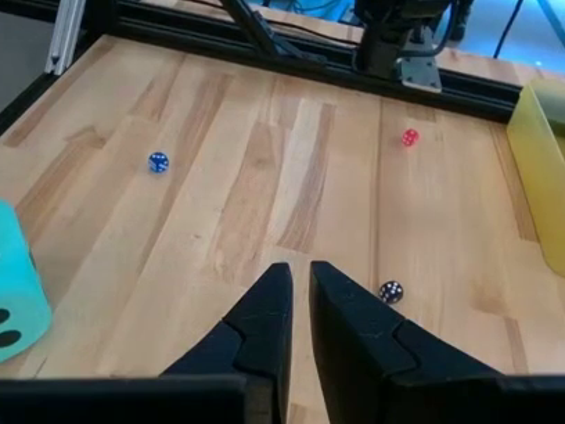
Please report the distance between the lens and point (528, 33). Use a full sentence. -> The camera is separated from point (528, 33) by 3071 millimeters.
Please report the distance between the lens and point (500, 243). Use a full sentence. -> The camera is separated from point (500, 243) by 434 millimeters.
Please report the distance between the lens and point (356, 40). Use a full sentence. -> The camera is separated from point (356, 40) by 652 millimeters.
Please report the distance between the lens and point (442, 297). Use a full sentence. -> The camera is separated from point (442, 297) by 380 millimeters.
